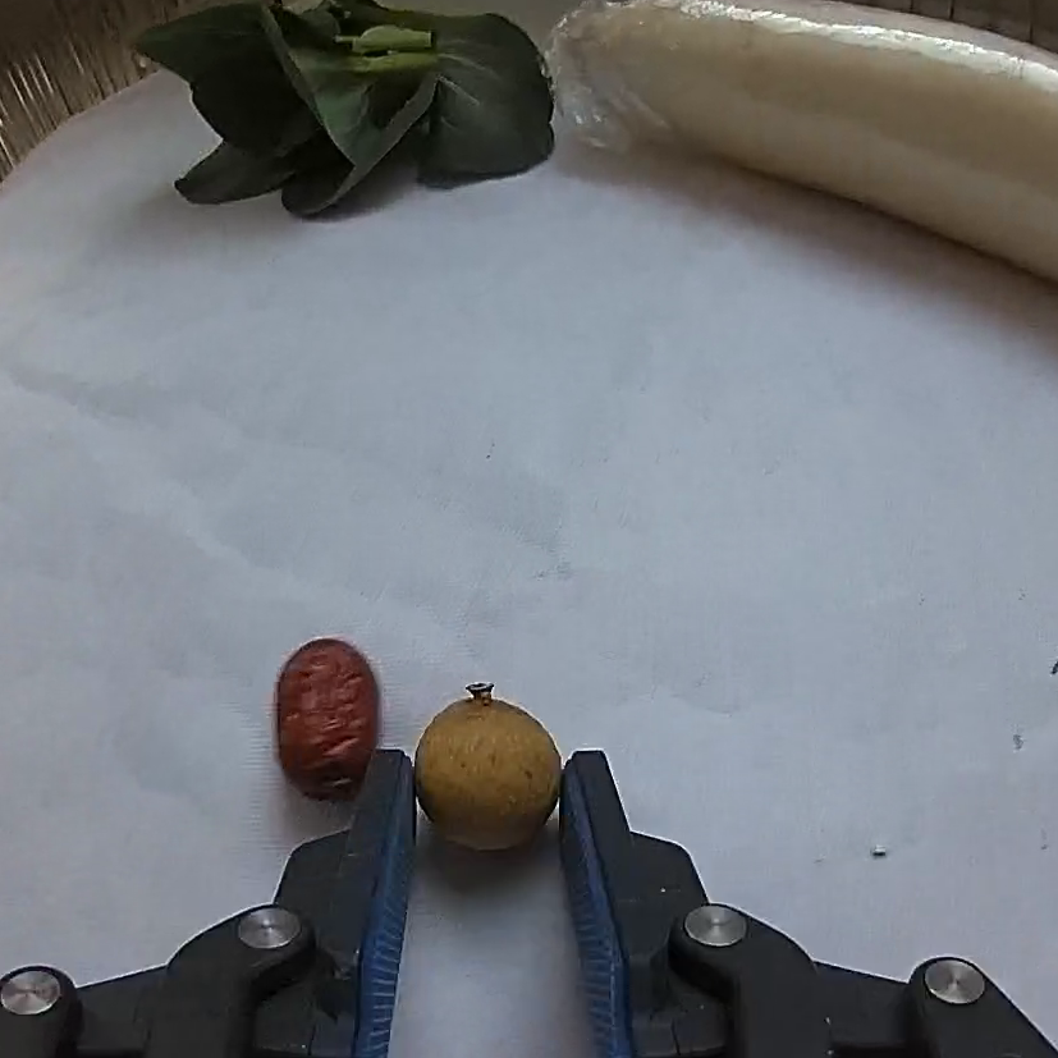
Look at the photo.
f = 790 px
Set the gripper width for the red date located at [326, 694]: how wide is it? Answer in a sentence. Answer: Side to side, the width of the red date located at [326, 694] is about 1.8 cm.
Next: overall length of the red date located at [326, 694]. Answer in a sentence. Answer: In real life, the red date located at [326, 694] is about 2.8 cm long.
